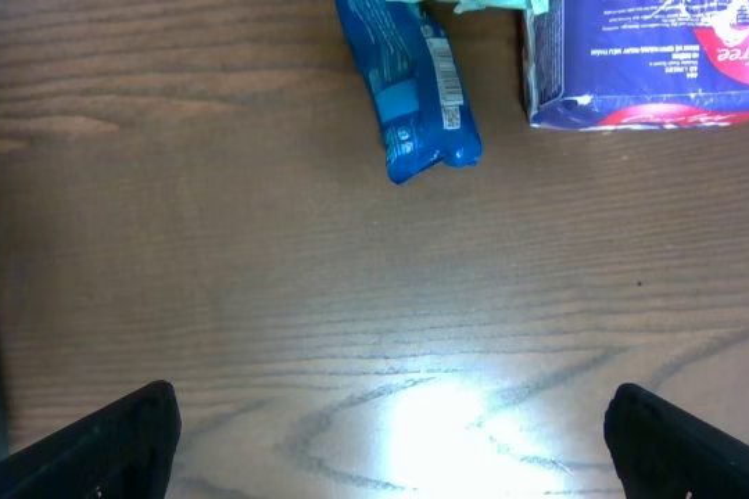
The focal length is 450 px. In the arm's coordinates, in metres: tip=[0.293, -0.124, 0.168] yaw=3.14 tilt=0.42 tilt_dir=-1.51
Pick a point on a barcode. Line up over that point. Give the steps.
Barcode: pixel (443, 57)
Where the gripper would land: (395, 295)
Offset right in the image ≈ 0.024 m
Offset up in the image ≈ 0.129 m
Image right, in the arm's axes = (cos(yaw), sin(yaw)) = (cos(3.14), sin(3.14)) = (-1.000, 0.002)
Image up, in the arm's axes = (-sin(yaw), cos(yaw)) = (-0.002, -1.000)
Move = offset right * image right + offset up * image up = 0.024 * (-1.000, 0.002) + 0.129 * (-0.002, -1.000) = (-0.024, -0.129) m
Goal = tip + move = (0.293, -0.124) + (-0.024, -0.129) = (0.269, -0.253) m
Length of the move = sqrt((-0.024)^2 + (-0.129)^2) = 0.131 m
Lined up to begin with (within 0.02 m)? 0.131 >= 0.02, so no
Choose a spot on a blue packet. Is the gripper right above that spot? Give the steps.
Blue packet: pixel (395, 36)
Where the gripper would land: (395, 295)
Offset right in the image ≈ -0.001 m
Offset up in the image ≈ 0.140 m
Image right, in the arm's axes = (cos(yaw), sin(yaw)) = (cos(3.14), sin(3.14)) = (-1.000, 0.002)
Image up, in the arm's axes = (-sin(yaw), cos(yaw)) = (-0.002, -1.000)
Move = offset right * image right + offset up * image up = -0.001 * (-1.000, 0.002) + 0.140 * (-0.002, -1.000) = (0.001, -0.140) m
Goal = tip + move = (0.293, -0.124) + (0.001, -0.140) = (0.294, -0.264) m
Length of the move = sqrt(0.001^2 + (-0.140)^2) = 0.140 m
Lined up (within 0.02 m)? 0.140 >= 0.02, so no
